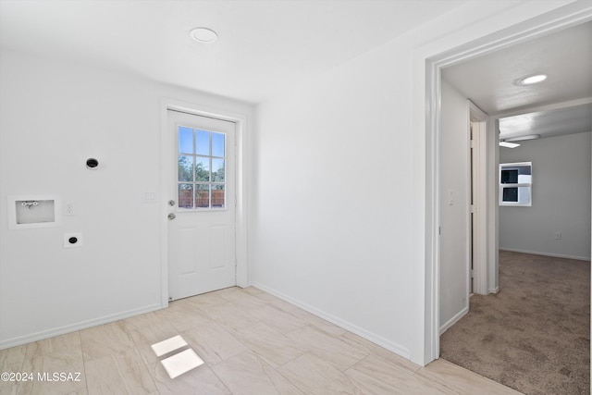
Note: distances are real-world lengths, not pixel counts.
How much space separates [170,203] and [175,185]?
217 millimetres

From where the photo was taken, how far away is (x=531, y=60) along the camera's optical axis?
220cm

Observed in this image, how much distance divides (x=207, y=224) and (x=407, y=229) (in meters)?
2.34

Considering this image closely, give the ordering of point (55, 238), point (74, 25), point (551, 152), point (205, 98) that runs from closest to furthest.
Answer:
1. point (74, 25)
2. point (55, 238)
3. point (205, 98)
4. point (551, 152)

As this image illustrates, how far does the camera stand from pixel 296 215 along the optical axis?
10.4 ft

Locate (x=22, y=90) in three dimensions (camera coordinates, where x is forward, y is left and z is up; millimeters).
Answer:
(2371, 2202, 864)

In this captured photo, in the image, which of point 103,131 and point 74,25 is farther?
point 103,131

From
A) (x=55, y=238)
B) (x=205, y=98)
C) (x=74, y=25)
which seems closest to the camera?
(x=74, y=25)

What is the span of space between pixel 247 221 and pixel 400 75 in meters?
2.46

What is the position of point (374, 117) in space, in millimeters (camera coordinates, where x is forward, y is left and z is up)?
(2363, -628, 639)

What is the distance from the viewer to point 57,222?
2.53 m

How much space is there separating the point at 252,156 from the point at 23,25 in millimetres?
2302

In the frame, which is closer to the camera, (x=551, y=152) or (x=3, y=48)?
(x=3, y=48)

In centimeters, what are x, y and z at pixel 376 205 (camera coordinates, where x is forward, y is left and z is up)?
(238, -65, -7)

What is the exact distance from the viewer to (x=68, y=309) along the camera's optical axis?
257 centimetres

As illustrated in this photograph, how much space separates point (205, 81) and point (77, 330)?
102 inches

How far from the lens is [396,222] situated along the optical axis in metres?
2.24

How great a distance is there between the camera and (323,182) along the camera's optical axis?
9.34 ft

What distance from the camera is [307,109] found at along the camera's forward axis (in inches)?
118

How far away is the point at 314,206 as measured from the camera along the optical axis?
2.95 m

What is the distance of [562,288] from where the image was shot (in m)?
3.80

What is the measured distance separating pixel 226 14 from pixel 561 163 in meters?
6.63
